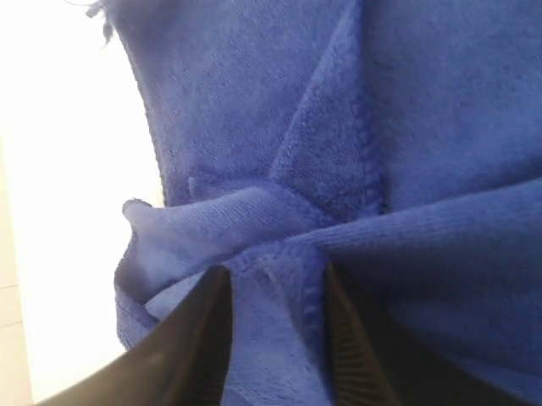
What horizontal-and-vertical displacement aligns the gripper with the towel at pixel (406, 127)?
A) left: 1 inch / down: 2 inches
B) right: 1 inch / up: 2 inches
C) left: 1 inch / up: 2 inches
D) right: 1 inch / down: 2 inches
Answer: B
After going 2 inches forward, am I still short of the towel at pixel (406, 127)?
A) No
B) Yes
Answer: A
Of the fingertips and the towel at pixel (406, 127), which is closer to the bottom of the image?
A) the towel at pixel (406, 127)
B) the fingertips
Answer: B
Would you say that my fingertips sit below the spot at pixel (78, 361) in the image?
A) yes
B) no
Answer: B
